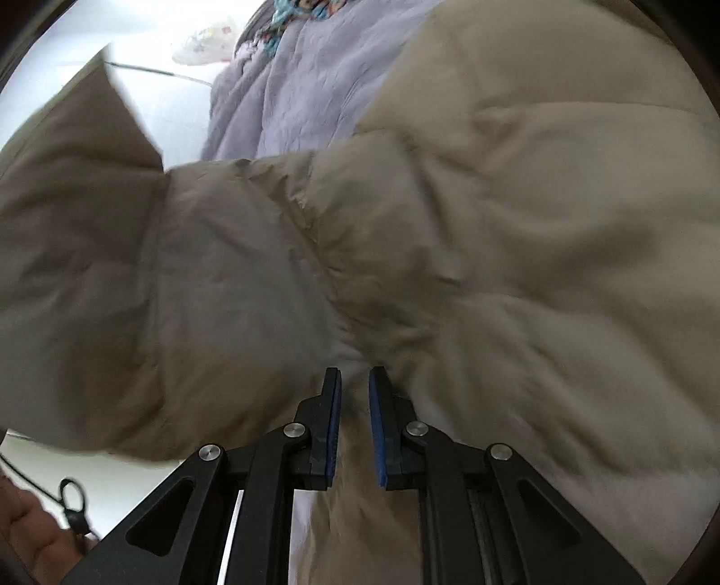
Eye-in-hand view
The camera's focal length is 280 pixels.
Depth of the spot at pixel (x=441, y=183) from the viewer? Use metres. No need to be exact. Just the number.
0.10
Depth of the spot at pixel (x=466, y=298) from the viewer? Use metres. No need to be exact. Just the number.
0.09
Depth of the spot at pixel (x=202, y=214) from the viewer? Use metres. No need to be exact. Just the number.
0.13
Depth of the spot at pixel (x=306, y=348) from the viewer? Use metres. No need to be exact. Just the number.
0.12
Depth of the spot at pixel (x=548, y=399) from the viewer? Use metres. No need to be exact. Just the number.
0.07
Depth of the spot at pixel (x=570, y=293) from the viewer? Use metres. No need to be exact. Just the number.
0.07
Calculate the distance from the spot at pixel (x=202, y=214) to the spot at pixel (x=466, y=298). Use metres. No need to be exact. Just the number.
0.14
